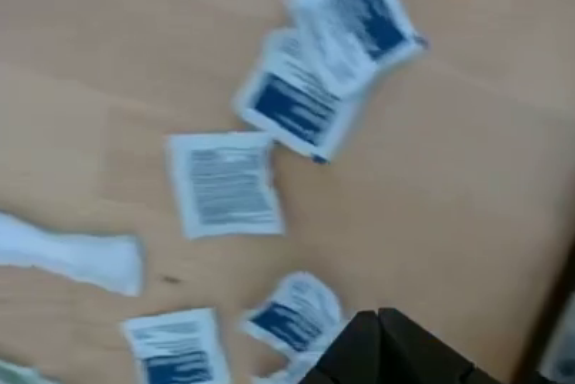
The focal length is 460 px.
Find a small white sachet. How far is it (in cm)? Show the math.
Location: (180, 359)
Edges: (135, 365), (218, 343)
Apparent span = sqrt((218 - 135)^2 + (365 - 343)^2) = 86 px
Actual span: about 4.7 cm
Distance from the camera = focal length * actual span / apparent span = 460 * 4.7 / 86 = 25.1 cm
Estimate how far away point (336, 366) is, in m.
0.074
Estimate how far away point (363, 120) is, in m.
0.213
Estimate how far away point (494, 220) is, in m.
0.231
